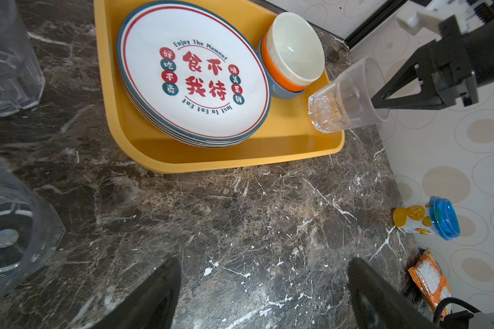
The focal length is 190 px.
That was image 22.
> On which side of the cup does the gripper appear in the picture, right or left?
Left
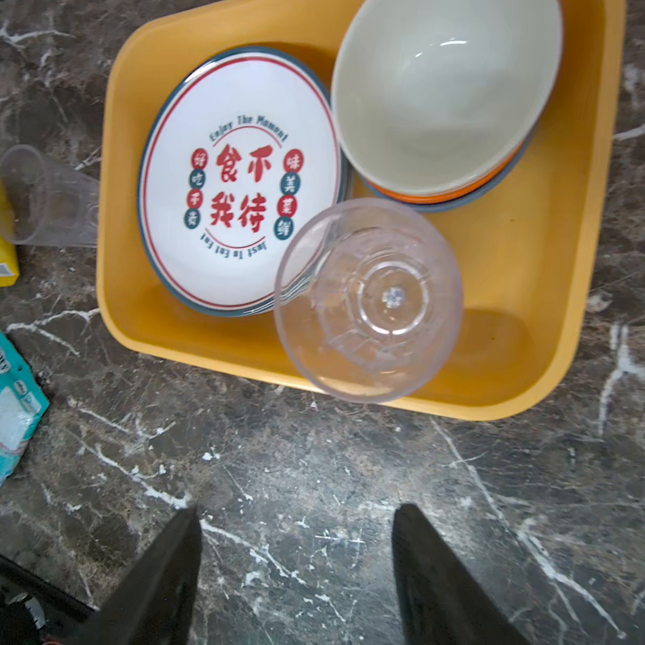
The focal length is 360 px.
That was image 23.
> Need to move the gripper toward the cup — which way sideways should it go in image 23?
Left
